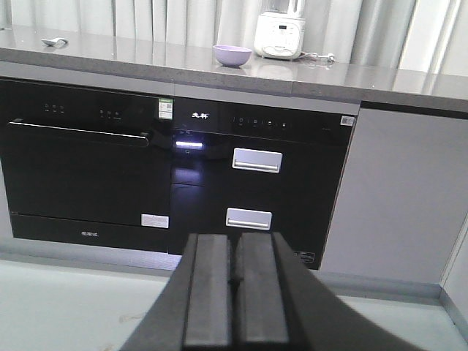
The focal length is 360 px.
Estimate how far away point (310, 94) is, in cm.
112.7
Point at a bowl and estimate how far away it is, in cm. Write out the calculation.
Position in the image: (232, 55)
Opposite edges: (213, 54), (249, 58)
Size in pixels = sqrt((249 - 213)^2 + (58 - 54)^2) = 36 px
Real size ≈ 12.0 cm
Distance from the camera = focal length * real size / size in pixels = 360 * 12.0 / 36 = 120.0 cm
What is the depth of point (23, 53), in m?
1.109
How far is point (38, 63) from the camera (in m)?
1.120
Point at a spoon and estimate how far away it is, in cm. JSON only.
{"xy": [54, 42], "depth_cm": 122.9}
